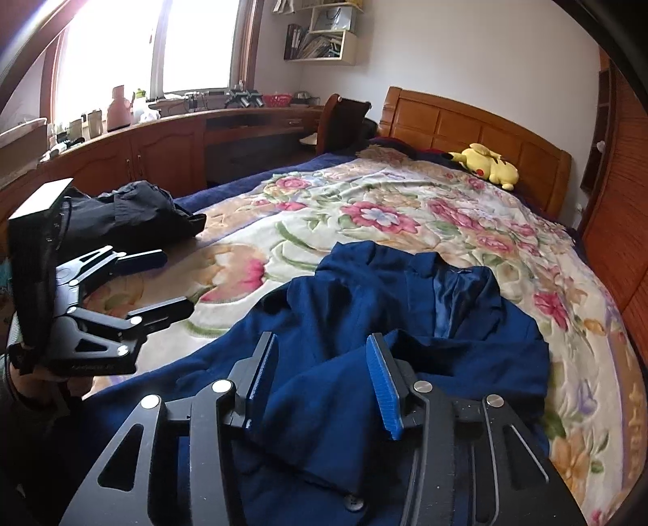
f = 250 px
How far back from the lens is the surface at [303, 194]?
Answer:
The surface at [303, 194] appears at a camera distance of 0.734 m.
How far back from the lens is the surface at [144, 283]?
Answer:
The surface at [144, 283] appears at a camera distance of 0.359 m.
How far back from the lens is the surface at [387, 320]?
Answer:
The surface at [387, 320] appears at a camera distance of 0.354 m.
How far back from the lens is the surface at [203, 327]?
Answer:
The surface at [203, 327] appears at a camera distance of 0.317 m.
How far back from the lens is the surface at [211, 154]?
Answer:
The surface at [211, 154] appears at a camera distance of 1.211 m.
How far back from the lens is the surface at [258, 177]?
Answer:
The surface at [258, 177] appears at a camera distance of 0.819 m.
